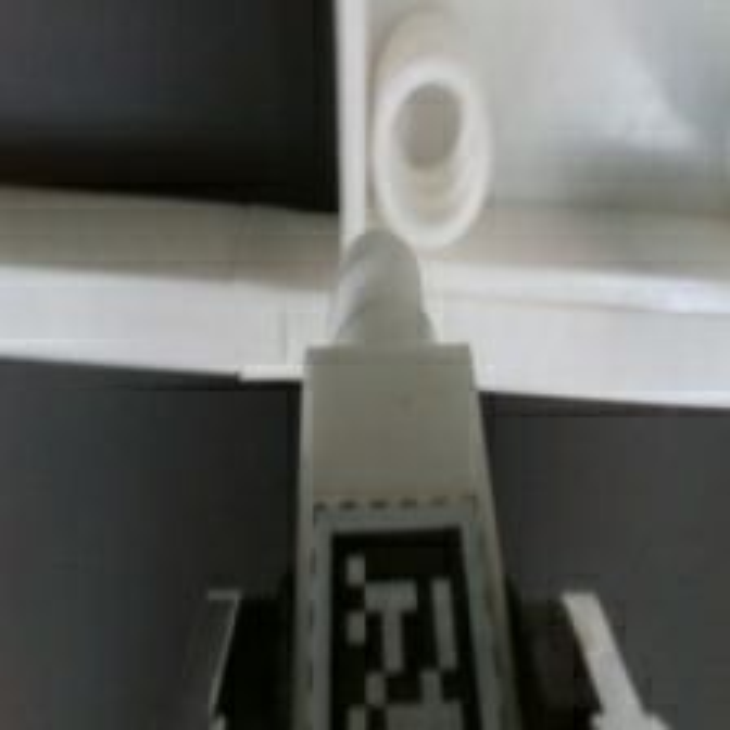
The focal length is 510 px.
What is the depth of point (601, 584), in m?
0.250
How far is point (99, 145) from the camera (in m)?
0.179
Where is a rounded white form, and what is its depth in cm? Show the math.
Pixel: (428, 206)
Opposite edges: (373, 128), (490, 128)
Span in the image = 490 − 373 = 117 px
True span ≈ 3.3 cm
Distance from the camera = focal length × true span ÷ span in the image = 510 × 3.3 ÷ 117 = 14.4 cm
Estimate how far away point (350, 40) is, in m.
0.136
